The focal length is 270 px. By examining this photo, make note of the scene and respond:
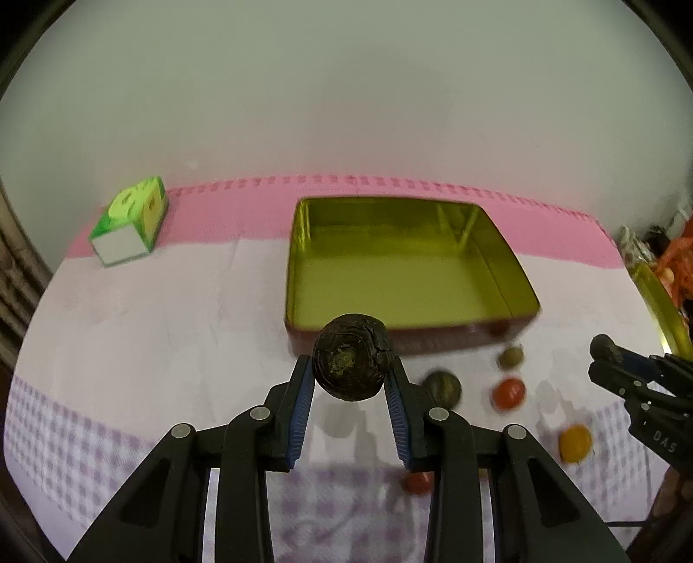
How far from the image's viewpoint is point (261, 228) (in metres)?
0.328

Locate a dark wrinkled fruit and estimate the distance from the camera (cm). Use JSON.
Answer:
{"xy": [351, 357], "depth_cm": 10.8}

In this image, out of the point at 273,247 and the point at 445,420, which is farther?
the point at 273,247

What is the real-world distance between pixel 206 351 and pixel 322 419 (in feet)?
0.409

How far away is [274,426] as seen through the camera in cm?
7.4

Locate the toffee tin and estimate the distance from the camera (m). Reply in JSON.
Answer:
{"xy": [433, 338], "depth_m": 0.208}

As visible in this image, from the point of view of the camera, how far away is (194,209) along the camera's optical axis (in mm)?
357

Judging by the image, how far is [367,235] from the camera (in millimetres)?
329

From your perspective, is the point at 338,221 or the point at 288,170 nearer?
the point at 338,221

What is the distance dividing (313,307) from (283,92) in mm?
314

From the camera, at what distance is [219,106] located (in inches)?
11.83

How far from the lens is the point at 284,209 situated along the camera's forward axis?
1.162ft

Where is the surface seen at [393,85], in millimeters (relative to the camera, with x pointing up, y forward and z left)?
(300, 297, -64)

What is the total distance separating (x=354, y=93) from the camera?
307 millimetres

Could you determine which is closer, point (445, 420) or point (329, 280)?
point (445, 420)

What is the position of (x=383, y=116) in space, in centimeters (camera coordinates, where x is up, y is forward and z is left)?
(26.6, 33.7, -5.2)

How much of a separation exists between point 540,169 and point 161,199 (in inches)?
26.83

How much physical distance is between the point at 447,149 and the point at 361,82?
177 millimetres

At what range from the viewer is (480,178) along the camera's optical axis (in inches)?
16.10
